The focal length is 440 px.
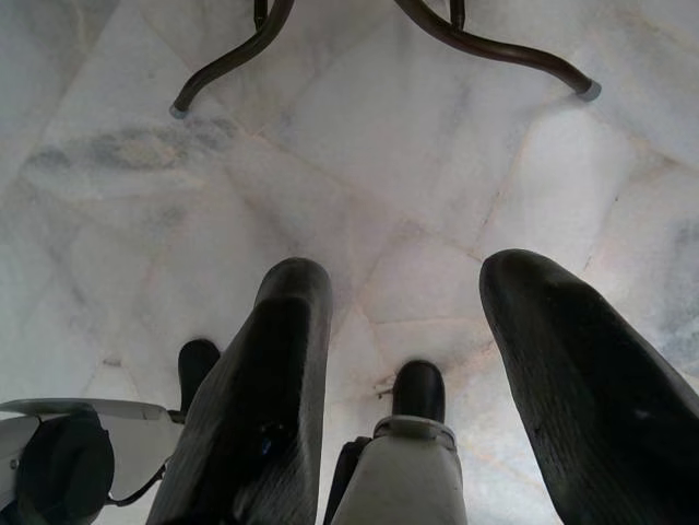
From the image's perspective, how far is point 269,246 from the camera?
0.68 m

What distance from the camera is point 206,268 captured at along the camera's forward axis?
69.5 cm

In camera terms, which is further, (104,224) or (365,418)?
(104,224)

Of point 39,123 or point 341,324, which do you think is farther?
point 39,123

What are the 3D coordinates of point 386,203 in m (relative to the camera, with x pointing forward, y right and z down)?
(0.663, 0.055, -0.083)

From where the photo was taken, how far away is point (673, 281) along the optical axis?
59.9 centimetres

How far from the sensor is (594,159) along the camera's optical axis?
625 mm

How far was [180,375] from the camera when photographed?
666mm

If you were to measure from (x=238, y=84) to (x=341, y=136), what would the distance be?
0.20m

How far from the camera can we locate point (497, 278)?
0.315ft

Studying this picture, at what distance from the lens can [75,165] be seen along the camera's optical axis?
758mm

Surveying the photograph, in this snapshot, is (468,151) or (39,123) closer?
(468,151)

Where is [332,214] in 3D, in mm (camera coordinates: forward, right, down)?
(674, -25, -67)

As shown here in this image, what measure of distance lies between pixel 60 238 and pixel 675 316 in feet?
3.11

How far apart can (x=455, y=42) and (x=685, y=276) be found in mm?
439

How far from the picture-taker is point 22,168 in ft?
2.55

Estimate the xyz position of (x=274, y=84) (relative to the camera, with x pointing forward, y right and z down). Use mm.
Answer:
(709, -120, -280)

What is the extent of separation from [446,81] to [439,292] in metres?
0.32

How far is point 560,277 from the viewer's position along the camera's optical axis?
83 millimetres

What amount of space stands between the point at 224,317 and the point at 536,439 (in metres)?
0.65

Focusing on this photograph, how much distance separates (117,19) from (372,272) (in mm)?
650
